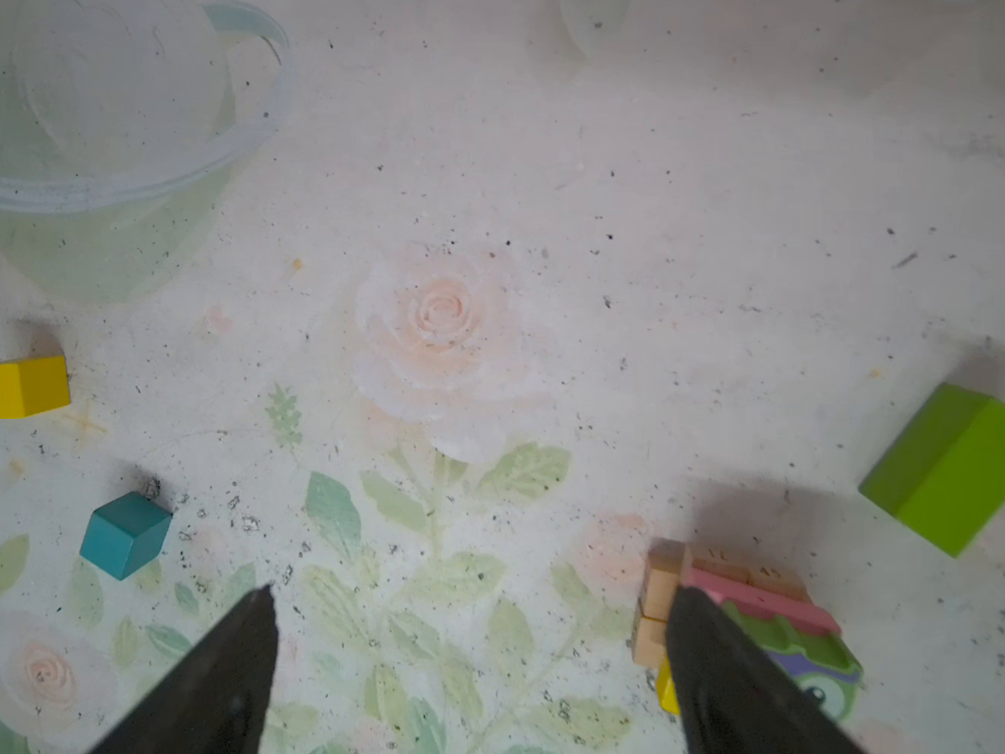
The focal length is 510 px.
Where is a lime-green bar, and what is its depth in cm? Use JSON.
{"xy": [955, 469], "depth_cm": 21.1}
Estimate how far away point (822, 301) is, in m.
0.241
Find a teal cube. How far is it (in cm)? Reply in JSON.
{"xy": [125, 533], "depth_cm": 29.1}
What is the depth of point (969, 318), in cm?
23.0
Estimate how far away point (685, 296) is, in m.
0.251
